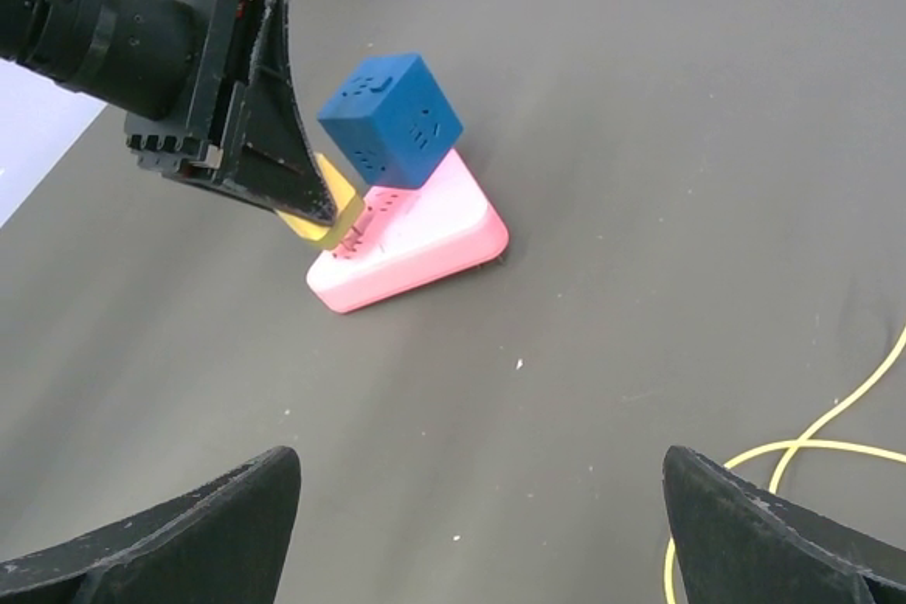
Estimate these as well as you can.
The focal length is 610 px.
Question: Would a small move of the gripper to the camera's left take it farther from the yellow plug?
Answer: No

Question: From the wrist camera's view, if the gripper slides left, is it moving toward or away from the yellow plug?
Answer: Toward

